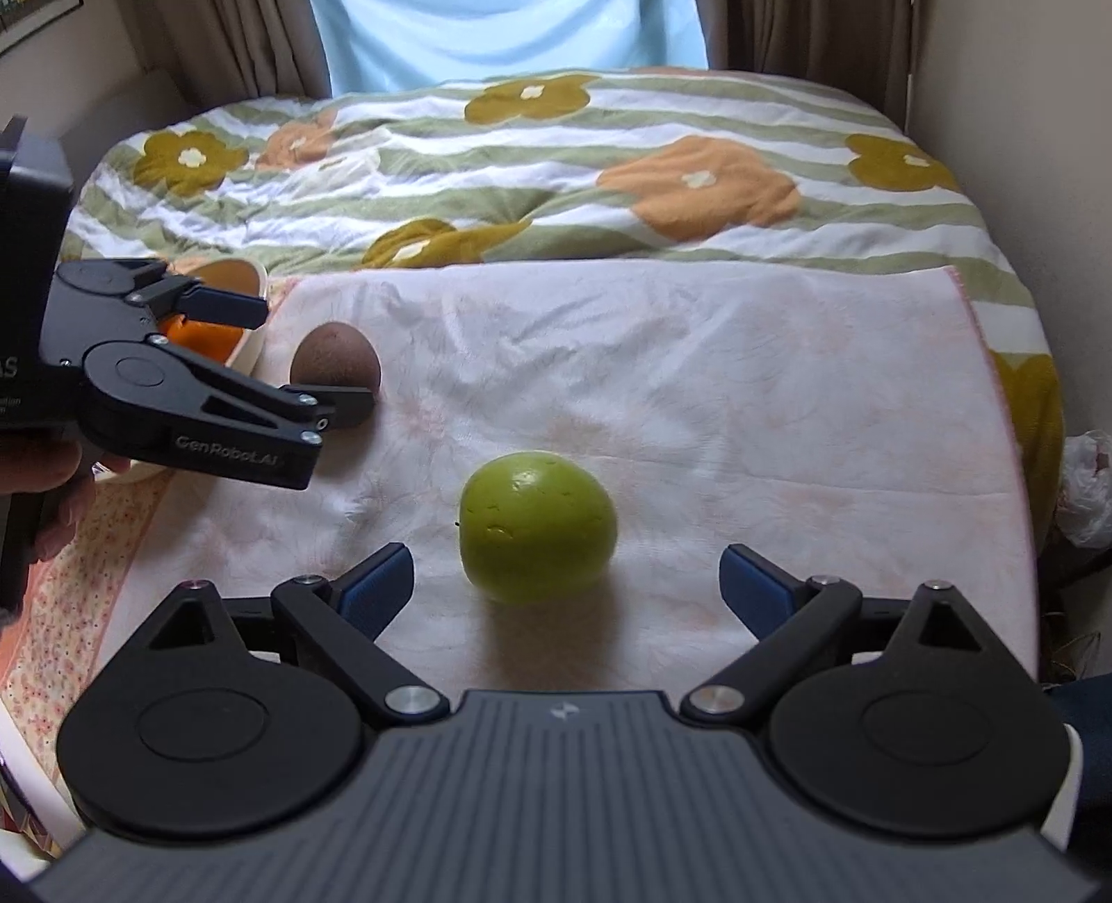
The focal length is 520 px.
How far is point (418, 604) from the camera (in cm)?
19.3
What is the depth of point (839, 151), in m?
0.692
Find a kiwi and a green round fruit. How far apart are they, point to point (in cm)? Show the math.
Kiwi: at (333, 355), depth ≈ 23.6 cm
Green round fruit: at (538, 522), depth ≈ 16.0 cm
Offset across the image ≈ 12.3 cm
Depth offset = 23.6 - 16.0 = 7.6 cm
Distance = √(offset across the image² + depth offset²) = √(12.3² + 7.6²) = 14.5 cm
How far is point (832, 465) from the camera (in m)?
0.202
